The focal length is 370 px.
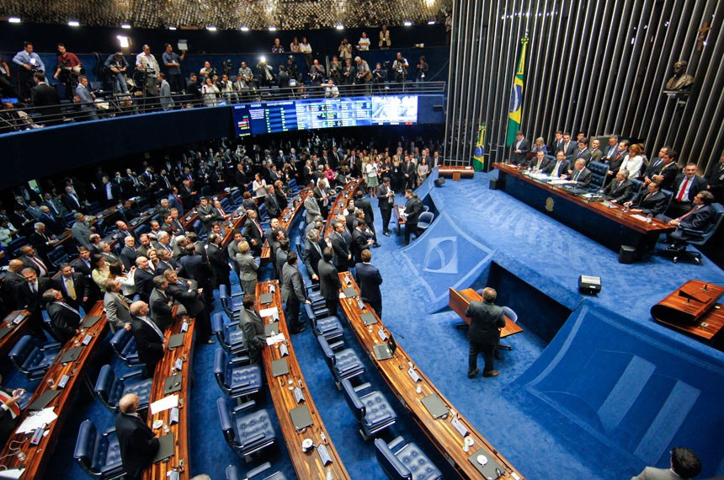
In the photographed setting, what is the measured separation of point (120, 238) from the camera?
896 cm

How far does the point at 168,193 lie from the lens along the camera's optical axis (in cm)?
1306

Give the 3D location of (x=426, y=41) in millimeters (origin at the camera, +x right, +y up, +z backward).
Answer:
(3198, 9844, -18328)

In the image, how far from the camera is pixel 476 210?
9.80 m

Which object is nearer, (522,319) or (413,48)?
(522,319)

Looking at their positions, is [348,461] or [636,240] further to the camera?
[636,240]

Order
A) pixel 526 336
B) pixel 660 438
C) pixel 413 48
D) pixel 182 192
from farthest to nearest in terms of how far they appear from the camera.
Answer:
1. pixel 413 48
2. pixel 182 192
3. pixel 526 336
4. pixel 660 438

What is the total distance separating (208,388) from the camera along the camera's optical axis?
585 cm

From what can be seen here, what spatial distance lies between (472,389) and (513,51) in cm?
1234

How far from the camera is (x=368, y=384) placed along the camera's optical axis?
521cm

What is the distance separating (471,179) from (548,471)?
9.88 metres

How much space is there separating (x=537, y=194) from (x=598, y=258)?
9.42 ft

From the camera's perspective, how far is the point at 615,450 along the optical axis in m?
4.52

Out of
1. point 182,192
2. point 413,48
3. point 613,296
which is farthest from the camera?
point 413,48

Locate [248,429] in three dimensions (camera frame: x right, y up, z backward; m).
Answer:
(-1.41, -2.36, -4.58)

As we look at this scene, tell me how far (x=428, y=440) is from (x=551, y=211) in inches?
245

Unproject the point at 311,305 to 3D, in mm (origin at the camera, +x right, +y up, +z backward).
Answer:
(-889, -1139, -6441)

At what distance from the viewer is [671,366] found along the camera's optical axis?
14.8ft

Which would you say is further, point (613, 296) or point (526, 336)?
point (526, 336)

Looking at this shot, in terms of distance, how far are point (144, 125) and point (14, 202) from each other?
4.60 m

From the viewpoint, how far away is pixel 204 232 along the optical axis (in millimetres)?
10656

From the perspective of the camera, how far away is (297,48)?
16688 mm

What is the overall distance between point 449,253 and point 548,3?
9.15m
